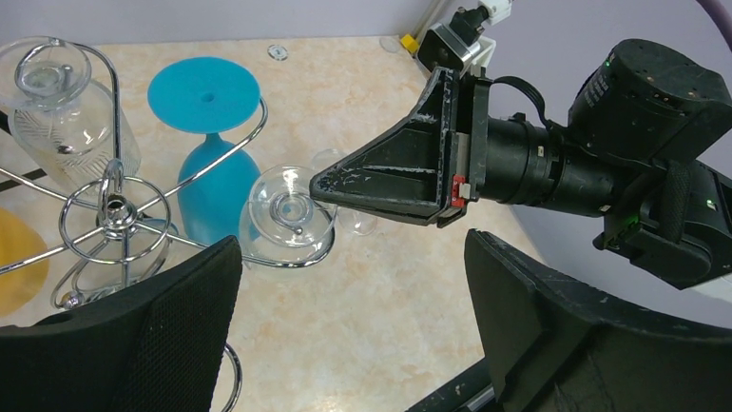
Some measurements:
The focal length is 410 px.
Q: Would you say the rack located at (112, 211) is less than 10 centimetres from the gripper's fingertips? Reply YES or NO.
A: NO
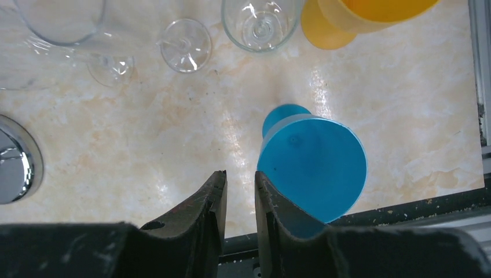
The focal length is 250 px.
Q: Would you say the blue goblet located at (313, 168) is less than 20 centimetres from the gripper's fingertips? Reply YES or NO.
A: YES
